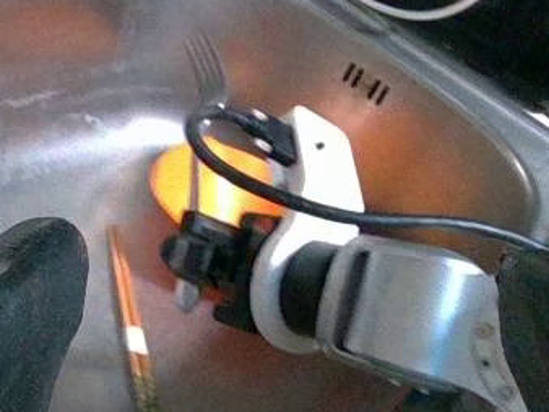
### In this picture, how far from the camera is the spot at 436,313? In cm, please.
25.9 cm.

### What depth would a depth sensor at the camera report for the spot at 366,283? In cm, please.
28.0 cm.

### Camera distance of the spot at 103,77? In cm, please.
57.2 cm.

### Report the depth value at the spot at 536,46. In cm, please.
60.0 cm.

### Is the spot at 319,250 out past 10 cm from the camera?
Yes.

